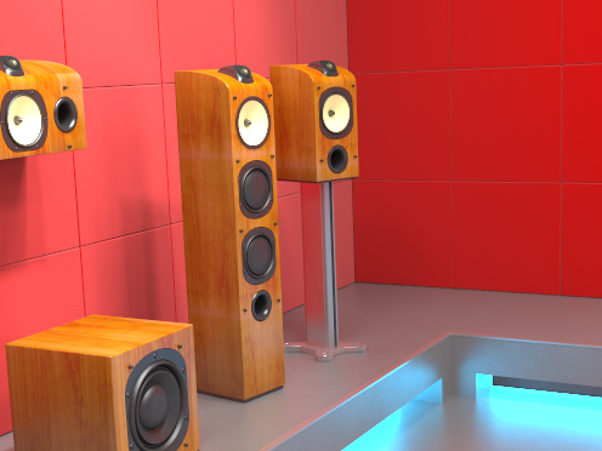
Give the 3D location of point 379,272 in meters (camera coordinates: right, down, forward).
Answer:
(0.37, 0.22, 5.16)

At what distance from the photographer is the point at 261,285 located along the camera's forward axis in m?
3.40

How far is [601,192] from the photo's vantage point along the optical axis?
15.1 ft

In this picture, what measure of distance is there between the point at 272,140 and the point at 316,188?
0.49 meters

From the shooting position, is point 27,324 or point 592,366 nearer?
point 27,324

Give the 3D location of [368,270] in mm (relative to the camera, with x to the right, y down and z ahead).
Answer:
(323, 220, 5188)

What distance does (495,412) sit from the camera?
13.0 ft

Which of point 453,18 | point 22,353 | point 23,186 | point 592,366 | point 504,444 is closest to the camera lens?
point 22,353

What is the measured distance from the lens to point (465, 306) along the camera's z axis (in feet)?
15.2

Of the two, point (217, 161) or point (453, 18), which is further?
point (453, 18)

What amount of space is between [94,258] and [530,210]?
6.96 feet

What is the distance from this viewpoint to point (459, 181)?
16.1 ft

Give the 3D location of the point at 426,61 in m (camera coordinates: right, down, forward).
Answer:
(0.56, -0.74, 4.90)

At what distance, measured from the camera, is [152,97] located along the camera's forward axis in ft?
12.3

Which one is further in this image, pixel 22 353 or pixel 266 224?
pixel 266 224

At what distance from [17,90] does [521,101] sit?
2.50 m

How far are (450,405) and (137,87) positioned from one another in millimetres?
1661

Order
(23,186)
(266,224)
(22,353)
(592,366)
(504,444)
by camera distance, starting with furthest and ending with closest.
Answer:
(592,366), (504,444), (266,224), (23,186), (22,353)

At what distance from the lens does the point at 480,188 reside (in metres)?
4.86

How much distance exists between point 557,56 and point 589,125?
322 millimetres

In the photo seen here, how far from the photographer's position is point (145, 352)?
107 inches

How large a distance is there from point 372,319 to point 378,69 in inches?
49.2

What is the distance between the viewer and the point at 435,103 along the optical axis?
4905mm
